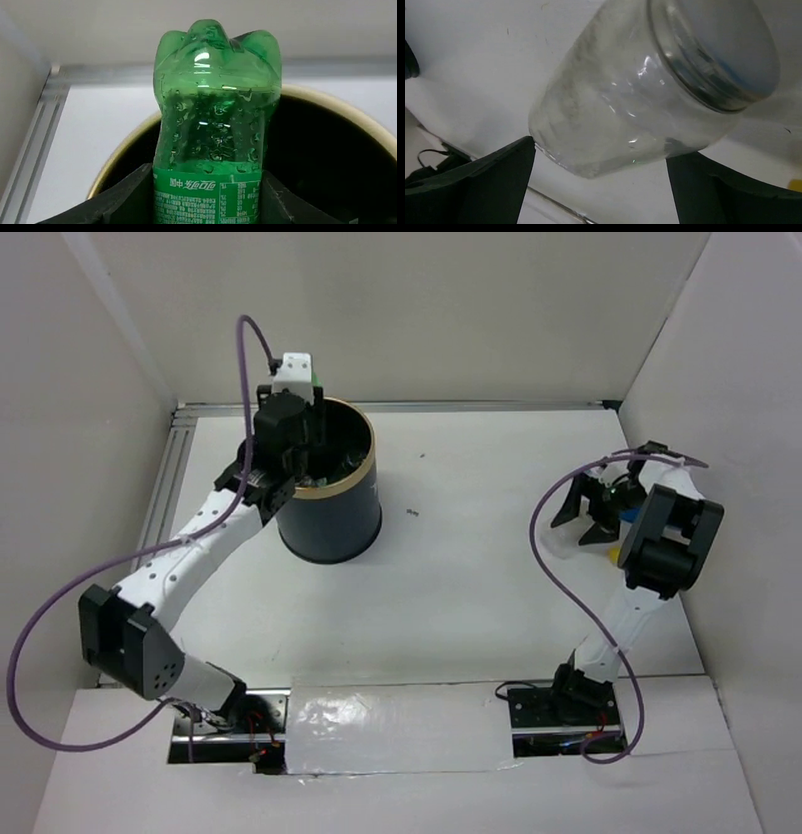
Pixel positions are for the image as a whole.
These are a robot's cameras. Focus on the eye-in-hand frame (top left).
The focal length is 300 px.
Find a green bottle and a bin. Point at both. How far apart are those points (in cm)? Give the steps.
Green bottle: at (209, 161), depth: about 12.4 cm
Bin: at (370, 132), depth: about 20.4 cm
Difference across the image: about 10.9 cm
Depth difference = 20.4 - 12.4 = 8.0 cm
Total distance = sqrt(difference across the image^2 + depth difference^2) = sqrt(10.9^2 + 8.0^2) = 13.5 cm
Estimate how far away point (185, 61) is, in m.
0.14
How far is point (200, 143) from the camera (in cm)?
12.7
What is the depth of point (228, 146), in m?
0.13
